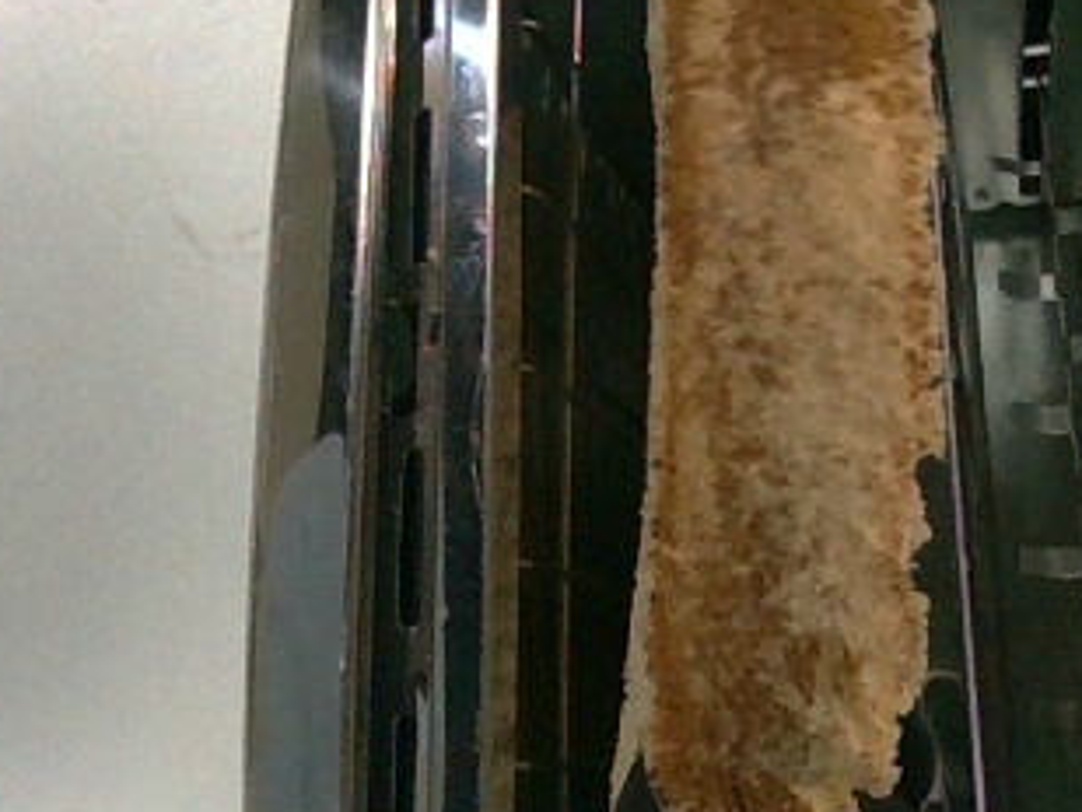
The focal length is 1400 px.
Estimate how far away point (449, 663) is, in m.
0.159
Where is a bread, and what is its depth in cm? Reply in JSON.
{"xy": [779, 656], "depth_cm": 8.4}
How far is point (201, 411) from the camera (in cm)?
39.5
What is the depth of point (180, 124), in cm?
42.2
